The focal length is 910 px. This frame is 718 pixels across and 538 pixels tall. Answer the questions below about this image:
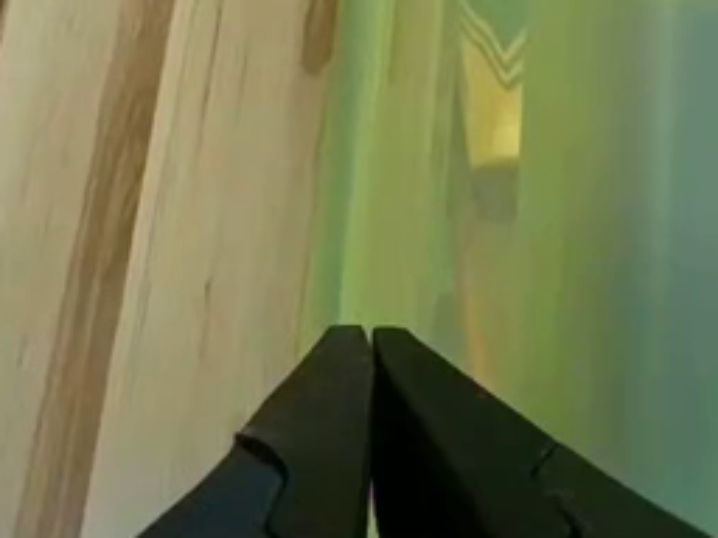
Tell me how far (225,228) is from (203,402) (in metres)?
0.043

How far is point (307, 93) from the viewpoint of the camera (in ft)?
0.863

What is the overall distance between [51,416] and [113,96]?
0.216ft

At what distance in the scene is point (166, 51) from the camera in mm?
202

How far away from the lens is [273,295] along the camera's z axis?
251mm

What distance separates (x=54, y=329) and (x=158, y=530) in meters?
0.121

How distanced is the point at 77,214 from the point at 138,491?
0.065 meters

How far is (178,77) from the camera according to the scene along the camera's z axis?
20.6 cm

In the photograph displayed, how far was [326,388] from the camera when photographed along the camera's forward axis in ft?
0.285

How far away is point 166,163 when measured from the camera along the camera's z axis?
0.204m

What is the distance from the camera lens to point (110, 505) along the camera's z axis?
0.193 metres

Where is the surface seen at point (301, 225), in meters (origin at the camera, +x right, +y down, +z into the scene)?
(-0.017, -0.013, 0.264)

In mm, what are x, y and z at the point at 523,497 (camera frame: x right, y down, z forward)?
(12, 16, 68)

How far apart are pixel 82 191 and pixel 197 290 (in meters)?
0.047

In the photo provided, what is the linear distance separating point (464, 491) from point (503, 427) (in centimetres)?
1.1

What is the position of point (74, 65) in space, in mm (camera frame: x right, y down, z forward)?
(-56, -40, 174)

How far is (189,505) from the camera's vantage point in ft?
0.211

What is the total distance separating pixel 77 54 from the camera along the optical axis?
0.174 m
